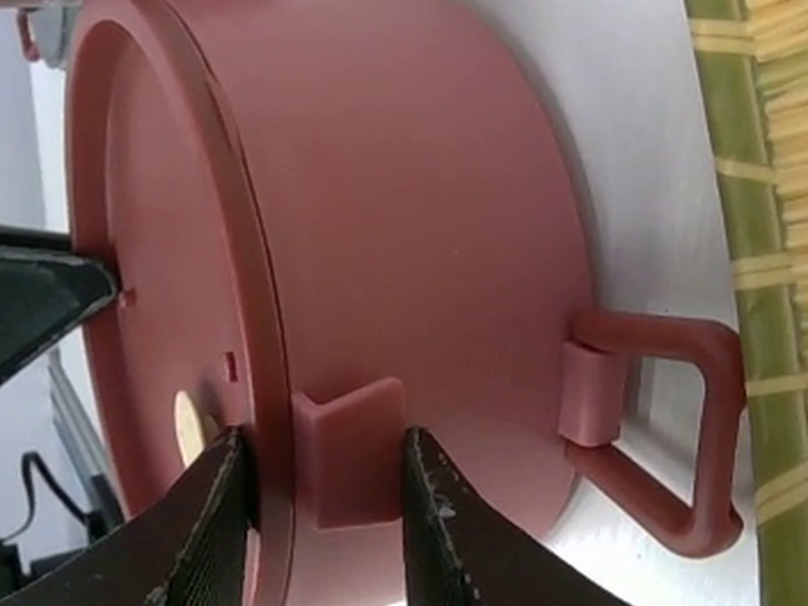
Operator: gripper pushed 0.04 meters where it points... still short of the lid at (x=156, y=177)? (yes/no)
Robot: yes
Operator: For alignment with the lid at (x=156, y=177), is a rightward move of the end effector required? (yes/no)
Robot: no
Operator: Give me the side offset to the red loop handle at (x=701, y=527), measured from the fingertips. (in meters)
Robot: 0.059 meters right
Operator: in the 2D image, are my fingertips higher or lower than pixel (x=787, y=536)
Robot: higher
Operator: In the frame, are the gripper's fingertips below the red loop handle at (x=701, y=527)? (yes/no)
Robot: no
